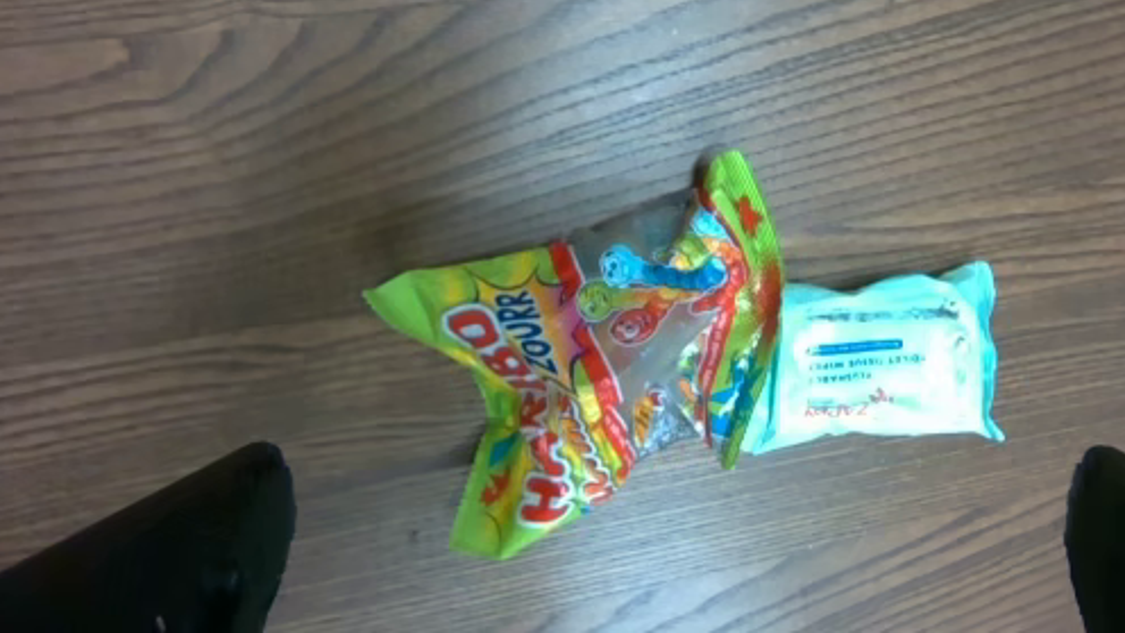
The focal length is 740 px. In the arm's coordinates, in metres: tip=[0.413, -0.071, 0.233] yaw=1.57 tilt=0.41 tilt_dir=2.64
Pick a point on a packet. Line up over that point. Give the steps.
Packet: at (885, 359)
Going straight down, the gripper lands at: (565, 259)
Gap right in the image ≈ 0.144 m
Gap up in the image ≈ -0.050 m
Image right, in the arm's axes = (cos(yaw), sin(yaw)) = (cos(1.57), sin(1.57)) = (0.001, 1.000)
Image up, in the arm's axes = (-sin(yaw), cos(yaw)) = (-1.000, 0.001)
Move = gap right · image right + gap up · image up = 0.144 · (0.001, 1.000) + (-0.050) · (-1.000, 0.001) = (0.050, 0.144) m
New position = tip + move = (0.413, -0.071) + (0.050, 0.144) = (0.463, 0.073) m
Length of the move = √(0.050² + 0.144²) = 0.152 m
Lined up before moving (within 0.02 m)? 0.152 ≥ 0.02, so no
